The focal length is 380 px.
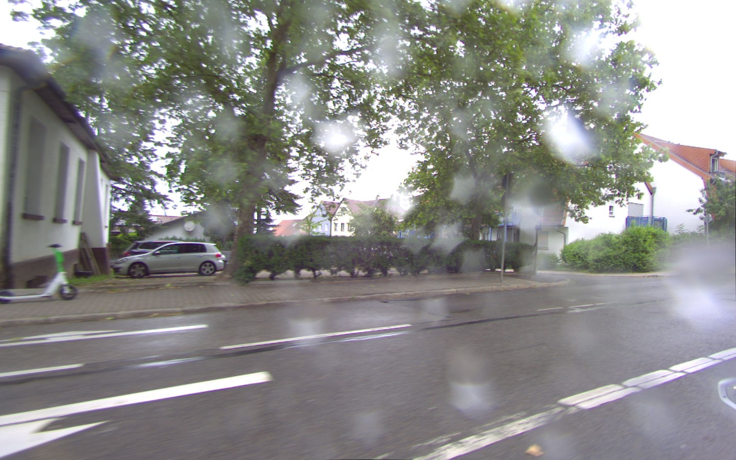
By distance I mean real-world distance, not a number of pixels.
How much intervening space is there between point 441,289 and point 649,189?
32905 mm

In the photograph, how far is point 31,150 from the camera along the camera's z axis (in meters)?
10.5

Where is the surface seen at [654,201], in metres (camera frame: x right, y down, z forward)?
(25.07, -2.68, 33.39)

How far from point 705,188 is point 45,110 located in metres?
40.9

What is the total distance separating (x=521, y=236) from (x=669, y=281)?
5.55 m

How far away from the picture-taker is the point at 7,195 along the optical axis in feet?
27.4

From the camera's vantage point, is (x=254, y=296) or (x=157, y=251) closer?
(x=254, y=296)

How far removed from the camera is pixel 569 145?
11.8 m

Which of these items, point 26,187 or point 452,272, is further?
point 452,272

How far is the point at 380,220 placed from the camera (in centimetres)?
2802

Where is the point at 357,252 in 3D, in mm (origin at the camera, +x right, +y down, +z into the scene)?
(-434, 634, 12731)

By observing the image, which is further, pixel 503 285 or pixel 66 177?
pixel 66 177

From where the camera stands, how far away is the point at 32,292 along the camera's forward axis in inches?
302

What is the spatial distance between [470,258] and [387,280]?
14.4 ft

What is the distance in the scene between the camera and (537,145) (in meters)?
12.0

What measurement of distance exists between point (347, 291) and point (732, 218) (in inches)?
1206

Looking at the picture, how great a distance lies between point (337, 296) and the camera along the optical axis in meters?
9.19

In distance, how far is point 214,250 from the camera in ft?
54.5

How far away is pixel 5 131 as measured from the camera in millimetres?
8274

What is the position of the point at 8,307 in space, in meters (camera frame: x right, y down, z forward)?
(-6.57, 1.30, 6.84)

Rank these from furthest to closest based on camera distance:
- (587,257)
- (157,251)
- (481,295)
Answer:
(587,257) > (157,251) > (481,295)

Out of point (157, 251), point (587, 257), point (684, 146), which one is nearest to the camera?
point (157, 251)

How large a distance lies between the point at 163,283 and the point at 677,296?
12.9 meters
